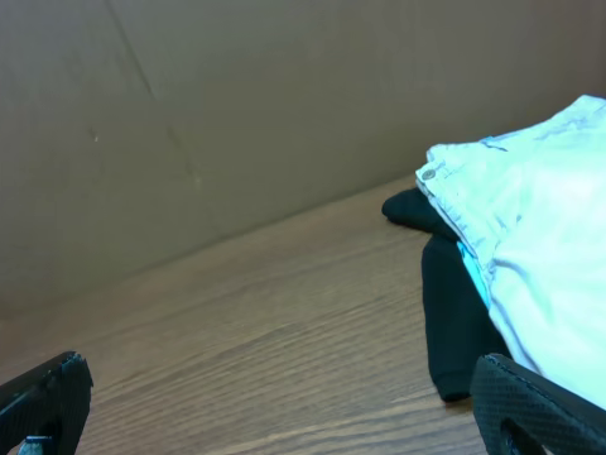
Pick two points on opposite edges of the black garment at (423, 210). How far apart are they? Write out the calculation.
True size ≈ 3.8 cm
Edges: (418, 228), (427, 198)
Apparent size = √((427 - 418)² + (228 - 198)²) = 31 px
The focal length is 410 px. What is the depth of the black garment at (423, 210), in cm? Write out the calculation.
Distance = focal length × true size / apparent size = 410 × 3.8 / 31 = 50.3 cm
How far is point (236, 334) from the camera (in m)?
0.43
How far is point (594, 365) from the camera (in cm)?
22.5
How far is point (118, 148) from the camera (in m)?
0.58
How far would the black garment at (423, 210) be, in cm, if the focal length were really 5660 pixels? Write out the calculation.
Distance = focal length × true size / apparent size = 5660 × 3.8 / 31 = 693.8 cm
